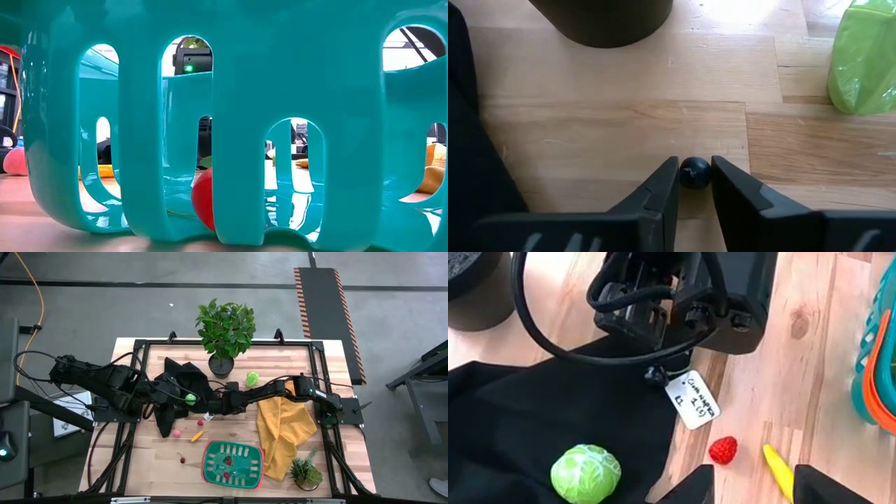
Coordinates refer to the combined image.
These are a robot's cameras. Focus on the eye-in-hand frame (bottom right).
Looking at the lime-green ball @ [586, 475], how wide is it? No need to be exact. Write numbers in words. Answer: five centimetres
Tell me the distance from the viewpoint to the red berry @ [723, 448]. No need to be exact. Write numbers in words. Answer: thirty-four centimetres
